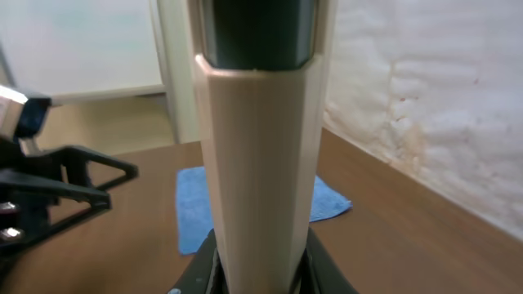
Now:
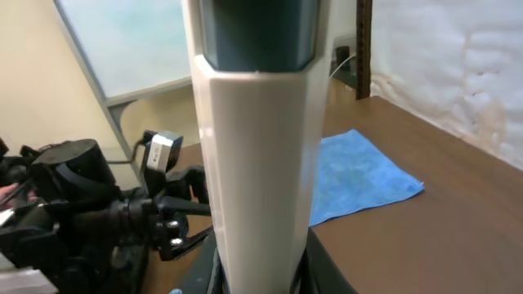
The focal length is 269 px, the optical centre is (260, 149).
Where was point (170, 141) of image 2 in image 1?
[23, 97]
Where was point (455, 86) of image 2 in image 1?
[382, 112]
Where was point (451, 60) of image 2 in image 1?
[379, 87]
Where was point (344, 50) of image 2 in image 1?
hidden
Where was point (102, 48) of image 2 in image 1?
[24, 41]
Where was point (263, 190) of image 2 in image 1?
moved
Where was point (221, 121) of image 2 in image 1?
moved
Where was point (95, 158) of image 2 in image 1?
moved
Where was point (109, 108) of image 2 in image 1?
hidden
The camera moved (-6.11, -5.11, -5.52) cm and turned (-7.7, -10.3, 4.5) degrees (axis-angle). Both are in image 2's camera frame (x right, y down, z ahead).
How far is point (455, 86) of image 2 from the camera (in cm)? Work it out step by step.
Match in image 1: (382, 112)
Lens distortion: small
Without the rotation = (382, 112) rotated by (7.7, 10.3, -4.5) degrees = (446, 55)
Shift in y = 55 - 86 = -31 px
Pixels from centre = 55 - 149 = -94 px
Depth = (focal length * move down - pixels from centre * move ahead) / shift = (269 * (-5.11) - (-94) * (-5.52)) / (-31) = (-1374.59 - 518.88) / (-31) = -1893.47 / (-31) = 61.1 cm
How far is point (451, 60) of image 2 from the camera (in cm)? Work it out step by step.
Match in image 1: (379, 87)
Lens distortion: small
Without the rotation = (379, 87) rotated by (7.7, 10.3, -4.5) degrees = (442, 26)
Shift in y = 26 - 60 = -34 px
Pixels from centre = 26 - 149 = -123 px
Depth = (focal length * move down - pixels from centre * move ahead) / shift = (269 * (-5.11) - (-123) * (-5.52)) / (-34) = (-1374.59 - 678.96) / (-34) = -2053.55 / (-34) = 60.4 cm
